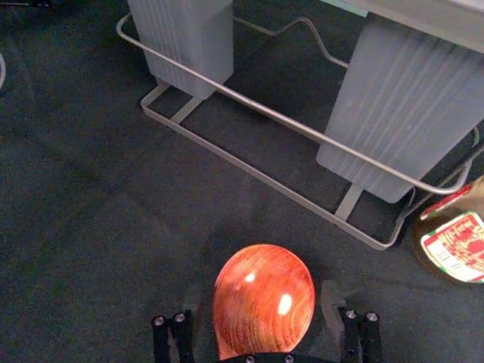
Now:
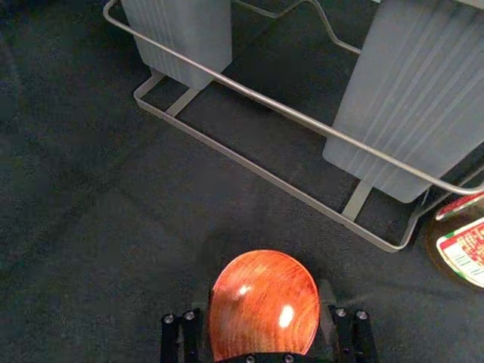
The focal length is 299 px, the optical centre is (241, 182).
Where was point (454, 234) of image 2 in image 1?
[436, 231]
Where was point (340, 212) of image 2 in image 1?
[333, 212]
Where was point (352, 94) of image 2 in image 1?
[341, 105]
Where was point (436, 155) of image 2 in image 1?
[416, 158]
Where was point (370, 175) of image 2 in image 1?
[359, 178]
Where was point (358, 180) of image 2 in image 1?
[350, 183]
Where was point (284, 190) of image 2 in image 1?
[281, 192]
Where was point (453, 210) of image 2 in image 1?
[435, 210]
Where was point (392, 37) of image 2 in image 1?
[374, 56]
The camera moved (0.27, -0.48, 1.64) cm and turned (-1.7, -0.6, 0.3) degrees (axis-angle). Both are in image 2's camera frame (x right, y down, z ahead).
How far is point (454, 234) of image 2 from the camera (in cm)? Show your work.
Match in image 1: (436, 231)
Lens distortion: small
Corrected for the turn = (436, 231) rotated by (1.7, 0.6, -0.3) degrees = (440, 221)
Parallax in x = 440 - 454 = -14 px
Pixels from centre = 440 - 241 = 199 px
Depth = (focal length * move right - pixels from centre * move ahead) / parallax = (299 * 0.27 - 199 * 1.64) / (-14) = (80.73 - 326.36) / (-14) = -245.63 / (-14) = 17.5 cm
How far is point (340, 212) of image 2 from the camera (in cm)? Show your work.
Match in image 1: (333, 212)
Lens distortion: small
Corrected for the turn = (333, 212) rotated by (1.7, 0.6, -0.3) degrees = (336, 203)
Parallax in y = 203 - 212 = -9 px, too small to triangulate
Estimated depth ≈ 21.6 cm
